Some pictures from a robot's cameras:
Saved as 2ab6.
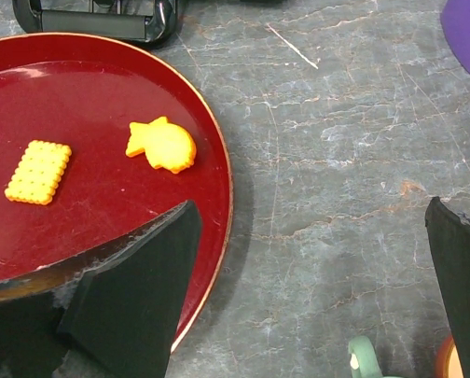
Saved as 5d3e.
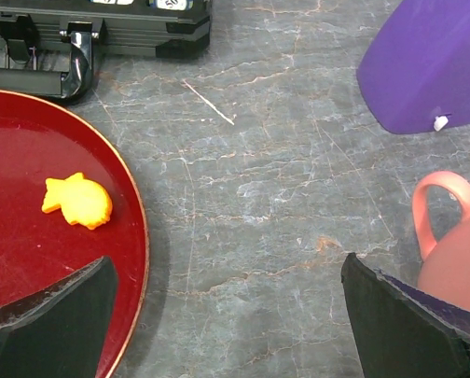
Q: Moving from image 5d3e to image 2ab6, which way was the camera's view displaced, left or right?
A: left
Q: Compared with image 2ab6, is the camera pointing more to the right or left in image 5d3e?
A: right
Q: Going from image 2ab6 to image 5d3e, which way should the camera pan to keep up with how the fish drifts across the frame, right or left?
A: left
